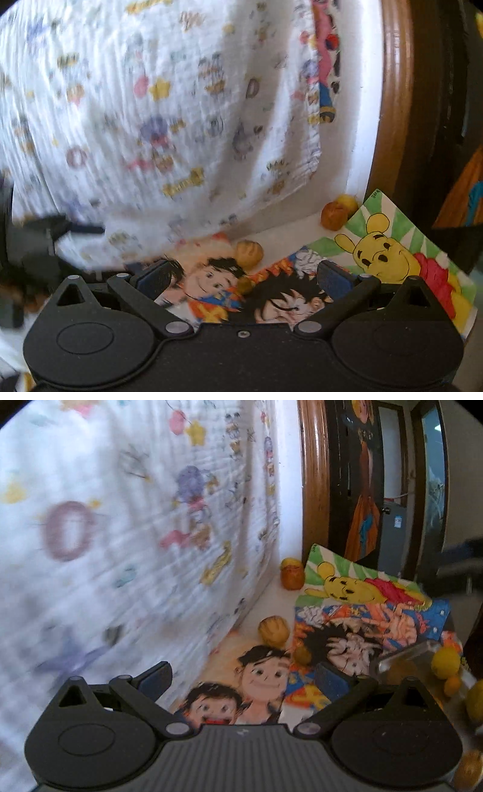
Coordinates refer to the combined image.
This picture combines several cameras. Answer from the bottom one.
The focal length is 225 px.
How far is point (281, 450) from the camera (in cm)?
49.2
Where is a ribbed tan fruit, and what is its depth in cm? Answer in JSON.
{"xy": [274, 631], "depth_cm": 35.1}
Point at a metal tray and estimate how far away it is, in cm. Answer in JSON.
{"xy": [400, 655], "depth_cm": 30.9}
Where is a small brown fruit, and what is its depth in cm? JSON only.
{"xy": [303, 655], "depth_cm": 33.1}
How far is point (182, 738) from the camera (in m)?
0.053
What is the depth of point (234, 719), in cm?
25.2
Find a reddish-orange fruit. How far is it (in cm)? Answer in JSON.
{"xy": [291, 578], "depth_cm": 53.4}
